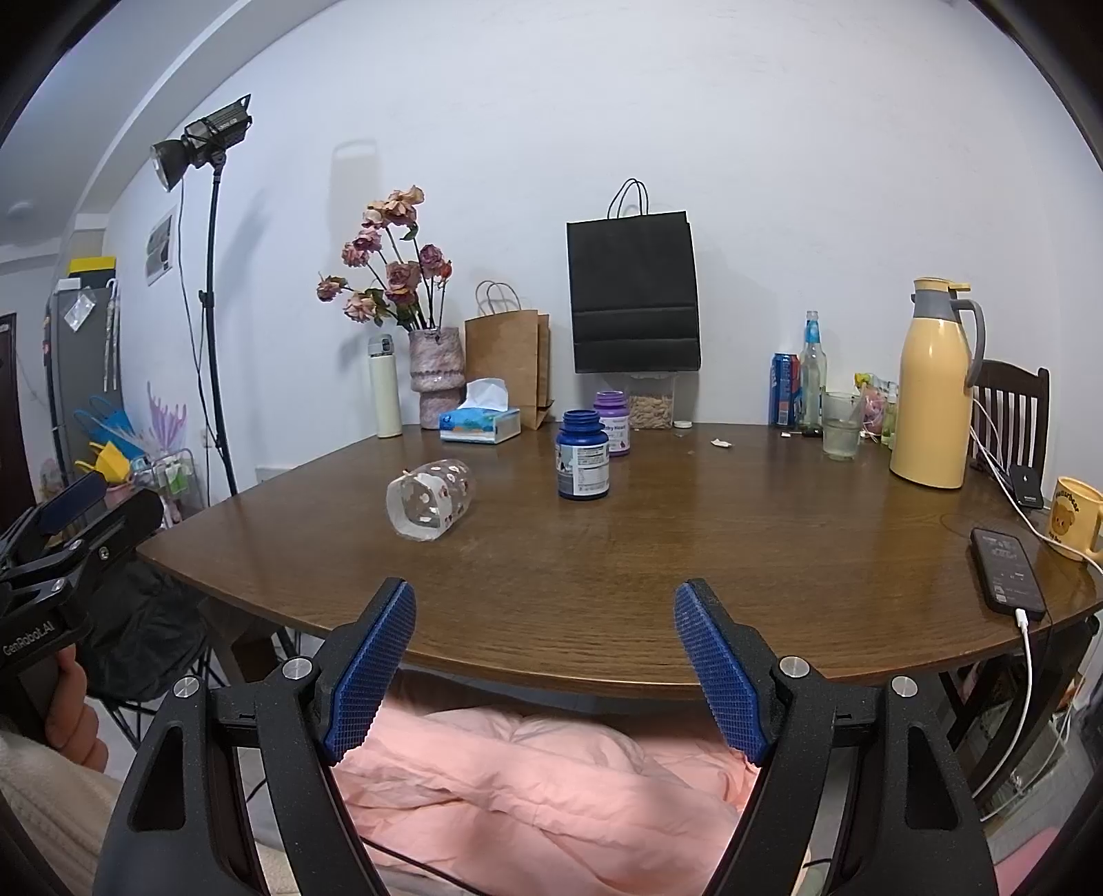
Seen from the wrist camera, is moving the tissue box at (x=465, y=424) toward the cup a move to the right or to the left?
Right.
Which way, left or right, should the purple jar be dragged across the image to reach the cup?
Right.
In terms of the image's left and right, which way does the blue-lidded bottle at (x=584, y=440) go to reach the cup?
Right.
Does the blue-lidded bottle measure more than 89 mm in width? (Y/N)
N.
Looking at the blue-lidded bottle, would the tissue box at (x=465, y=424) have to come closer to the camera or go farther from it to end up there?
Closer.
